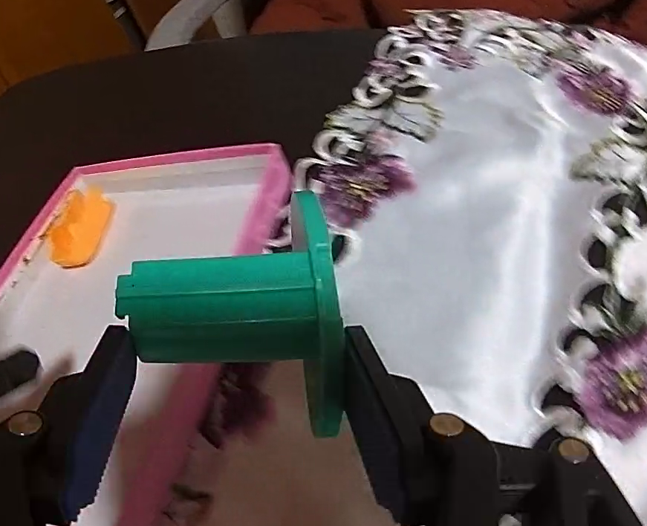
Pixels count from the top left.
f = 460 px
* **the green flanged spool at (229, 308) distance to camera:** 11.3 centimeters
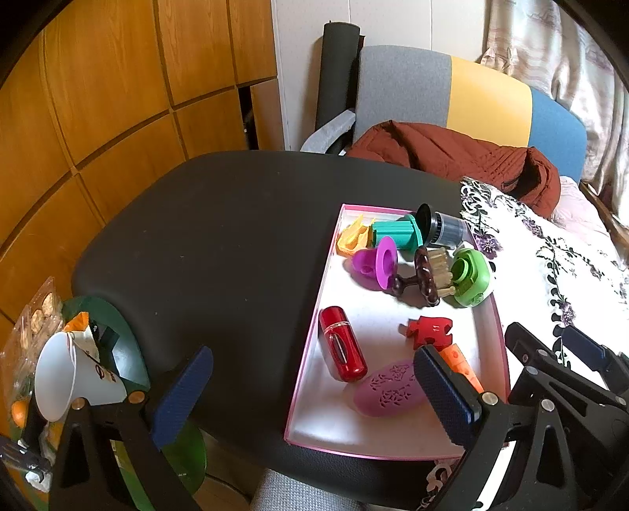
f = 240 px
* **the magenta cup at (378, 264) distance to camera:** 23.7 centimeters
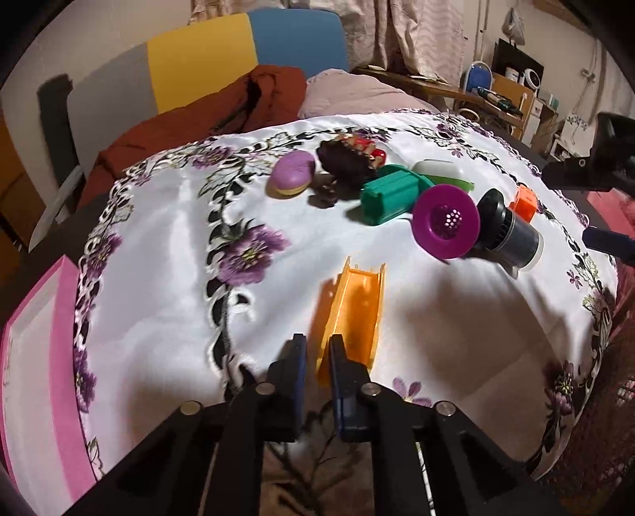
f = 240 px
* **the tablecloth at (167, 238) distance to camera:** 20.0 centimeters
